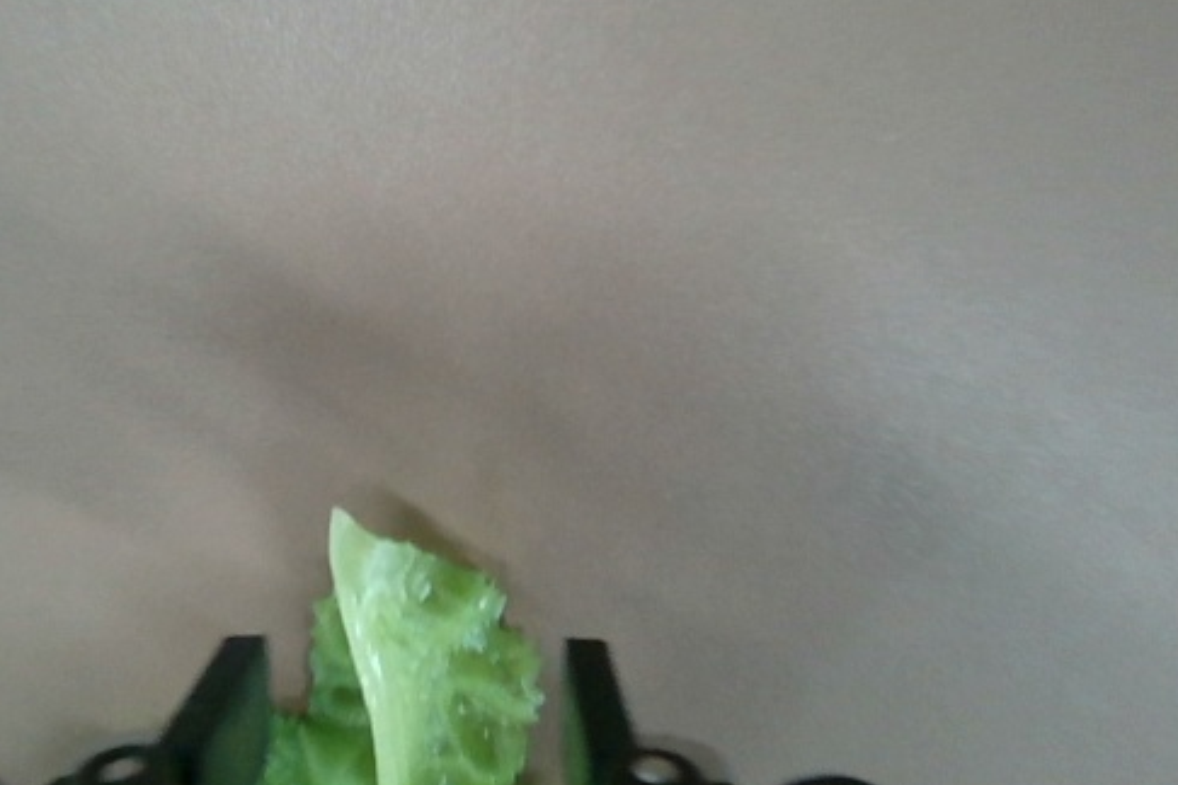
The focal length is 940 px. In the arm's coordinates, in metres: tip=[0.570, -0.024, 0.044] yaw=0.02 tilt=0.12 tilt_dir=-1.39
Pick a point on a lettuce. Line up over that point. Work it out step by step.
Lettuce: at (415, 747)
Where the gripper would land: (417, 646)
Gap right in the picture ≈ -0.002 m
Gap up in the picture ≈ -0.026 m
Picture right, in the arm's axes = (cos(yaw), sin(yaw)) = (cos(0.02), sin(0.02)) = (1.000, 0.020)
Picture up, in the arm's axes = (-sin(yaw), cos(yaw)) = (-0.020, 1.000)
Move = gap right · picture right + gap up · picture up = -0.002 · (1.000, 0.020) + (-0.026) · (-0.020, 1.000) = (-0.001, -0.026) m
Target = tip + move = (0.570, -0.024) + (-0.001, -0.026) = (0.569, -0.050) m
Distance to move = √((-0.001)² + (-0.026)²) = 0.026 m
Lined up before the move (within 0.02 m)? 0.026 ≥ 0.02, so no
